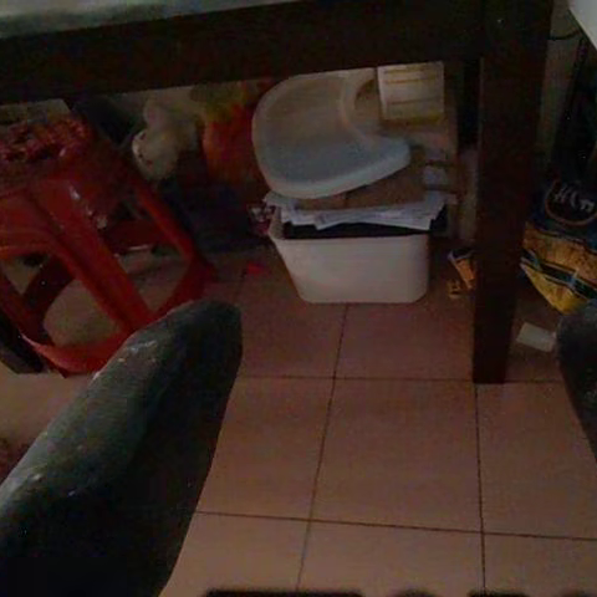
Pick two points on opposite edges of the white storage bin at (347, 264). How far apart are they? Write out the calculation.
Actual span ≈ 29.5 cm
Edge pixels: (282, 256), (428, 276)
Span in the image = √((428 - 282)² + (276 - 256)²) = 147 px
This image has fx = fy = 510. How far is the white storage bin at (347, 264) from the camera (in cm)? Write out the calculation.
Depth = focal length · actual span / span in the image = 510 · 29.5 / 147 = 102.3 cm
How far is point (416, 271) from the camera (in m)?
1.008
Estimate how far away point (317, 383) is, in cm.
98.2
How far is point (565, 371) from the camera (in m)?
0.100
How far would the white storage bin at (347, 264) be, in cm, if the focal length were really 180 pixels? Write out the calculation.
Depth = focal length · actual span / span in the image = 180 · 29.5 / 147 = 36.1 cm
